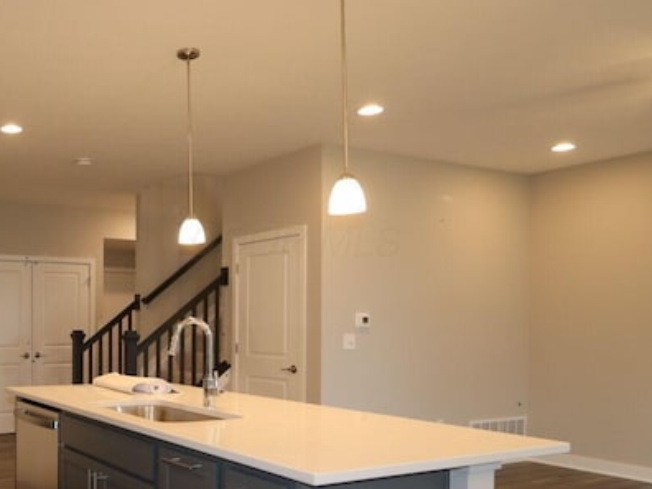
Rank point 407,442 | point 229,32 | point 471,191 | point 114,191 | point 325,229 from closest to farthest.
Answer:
point 407,442, point 229,32, point 325,229, point 471,191, point 114,191

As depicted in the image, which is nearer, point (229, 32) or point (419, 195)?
point (229, 32)

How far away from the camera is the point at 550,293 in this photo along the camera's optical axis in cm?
697

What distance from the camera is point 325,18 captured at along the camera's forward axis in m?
3.33

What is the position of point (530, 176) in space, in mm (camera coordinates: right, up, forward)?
(1996, 660, 7203)

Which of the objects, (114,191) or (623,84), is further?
(114,191)

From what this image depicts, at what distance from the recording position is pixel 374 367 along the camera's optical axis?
5.96 meters

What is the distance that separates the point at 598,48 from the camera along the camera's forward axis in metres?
3.79

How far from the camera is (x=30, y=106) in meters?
4.67

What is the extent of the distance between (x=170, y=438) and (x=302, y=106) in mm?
2696

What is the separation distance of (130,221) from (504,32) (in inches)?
276

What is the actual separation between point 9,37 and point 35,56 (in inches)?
11.2

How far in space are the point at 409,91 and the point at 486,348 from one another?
315cm

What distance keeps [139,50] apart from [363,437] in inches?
90.0

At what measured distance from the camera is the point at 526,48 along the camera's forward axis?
3768 mm

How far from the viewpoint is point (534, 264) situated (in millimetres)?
7131

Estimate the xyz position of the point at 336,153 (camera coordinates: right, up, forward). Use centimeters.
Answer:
(8, 72, 579)

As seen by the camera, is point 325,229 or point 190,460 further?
point 325,229

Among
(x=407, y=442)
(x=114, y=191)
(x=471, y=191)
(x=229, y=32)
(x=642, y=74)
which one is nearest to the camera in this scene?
(x=407, y=442)

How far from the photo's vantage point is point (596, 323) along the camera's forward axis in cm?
656

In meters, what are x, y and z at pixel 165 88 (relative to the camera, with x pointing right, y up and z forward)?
(-0.96, 0.94, 4.32)

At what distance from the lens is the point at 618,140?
19.2 ft

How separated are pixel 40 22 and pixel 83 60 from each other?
525 mm
